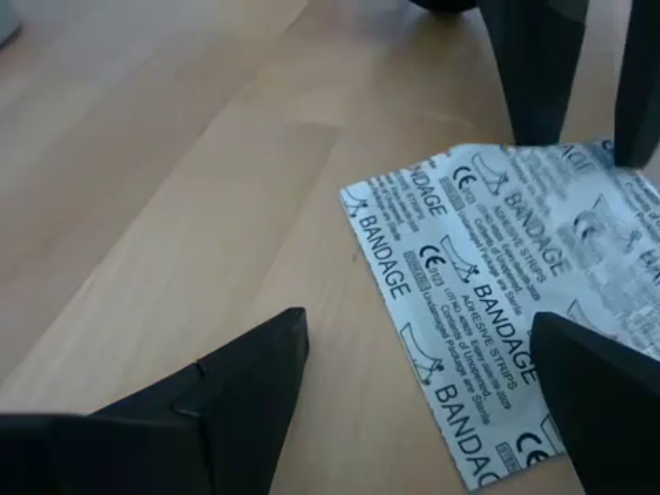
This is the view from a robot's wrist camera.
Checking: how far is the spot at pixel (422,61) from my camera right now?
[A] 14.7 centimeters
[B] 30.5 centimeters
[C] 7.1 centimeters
A

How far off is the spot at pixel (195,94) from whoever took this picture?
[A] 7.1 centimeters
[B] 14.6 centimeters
B

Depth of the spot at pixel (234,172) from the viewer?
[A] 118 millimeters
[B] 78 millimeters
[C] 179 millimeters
A

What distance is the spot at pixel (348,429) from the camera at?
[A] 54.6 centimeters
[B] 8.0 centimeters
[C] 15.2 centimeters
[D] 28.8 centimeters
B

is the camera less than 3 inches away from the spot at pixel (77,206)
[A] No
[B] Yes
A

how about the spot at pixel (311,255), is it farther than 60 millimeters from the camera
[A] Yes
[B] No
A

